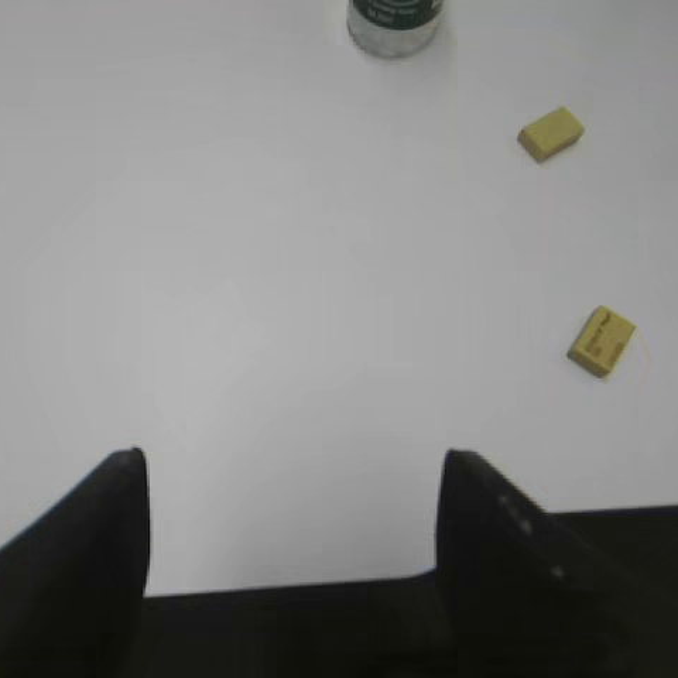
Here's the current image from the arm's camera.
Q: Toward the yellow eraser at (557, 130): must the bottle shift left or right in the frame?
1) left
2) right
A: 2
Q: Would advancing the gripper 300 mm along its pointing direction carry the fingertips beyond the point level with the bottle?
1) No
2) Yes
A: 1
Q: To reach the yellow eraser, which vertical direction in the picture must the bottle travel?
1) up
2) down
A: 2
